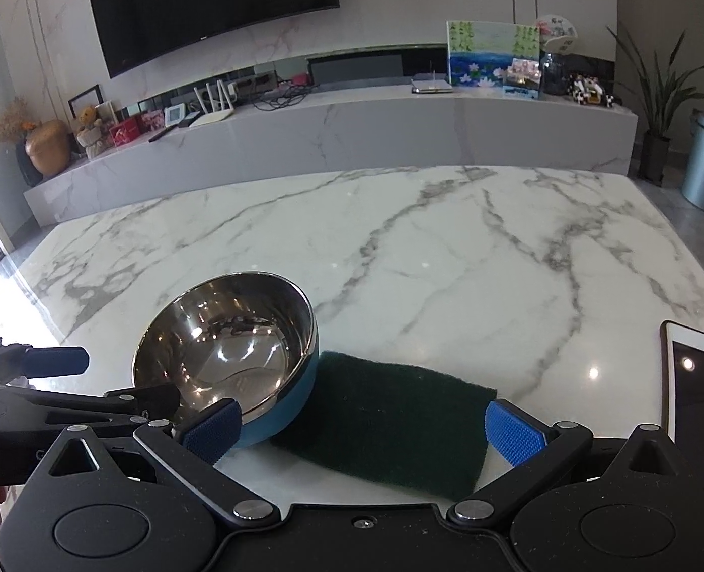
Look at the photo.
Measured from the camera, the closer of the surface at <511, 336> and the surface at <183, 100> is the surface at <511, 336>.
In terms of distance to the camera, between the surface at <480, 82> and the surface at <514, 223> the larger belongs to the surface at <480, 82>.
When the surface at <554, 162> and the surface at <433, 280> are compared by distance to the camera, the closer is the surface at <433, 280>.
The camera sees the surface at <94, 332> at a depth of 0.37m.
